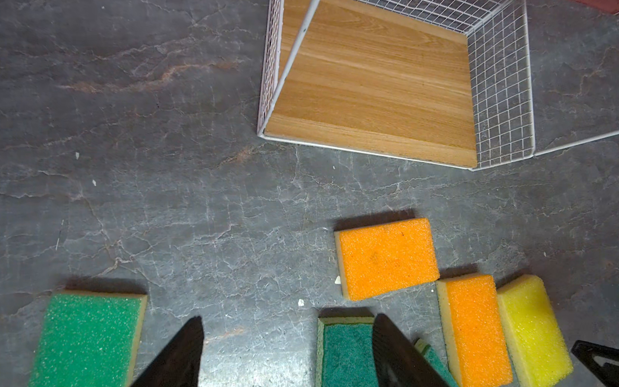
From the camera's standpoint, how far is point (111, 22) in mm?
245

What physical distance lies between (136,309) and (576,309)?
57.7 centimetres

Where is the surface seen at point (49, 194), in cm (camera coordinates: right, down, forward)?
(-23.8, 0.1, 21.2)

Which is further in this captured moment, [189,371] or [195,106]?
[195,106]

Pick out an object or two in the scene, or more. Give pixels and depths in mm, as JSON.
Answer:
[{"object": "brighter green rectangular sponge", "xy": [85, 351], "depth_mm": 195}]

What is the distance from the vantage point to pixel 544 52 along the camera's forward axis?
1.534ft

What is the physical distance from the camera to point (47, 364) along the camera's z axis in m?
0.186

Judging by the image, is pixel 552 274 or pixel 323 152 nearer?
pixel 323 152

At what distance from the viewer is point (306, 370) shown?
0.271m

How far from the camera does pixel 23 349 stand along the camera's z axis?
0.196 m

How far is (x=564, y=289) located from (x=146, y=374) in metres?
0.544

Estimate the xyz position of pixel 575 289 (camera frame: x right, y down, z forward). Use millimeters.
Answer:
(389, 130, 417)

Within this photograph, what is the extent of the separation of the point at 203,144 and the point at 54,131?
13.5 cm

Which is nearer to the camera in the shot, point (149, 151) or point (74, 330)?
point (74, 330)

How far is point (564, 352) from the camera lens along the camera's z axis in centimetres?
36.7

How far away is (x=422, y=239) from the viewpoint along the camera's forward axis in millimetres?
314

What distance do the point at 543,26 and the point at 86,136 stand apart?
70.7 centimetres

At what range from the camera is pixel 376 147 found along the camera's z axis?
316mm
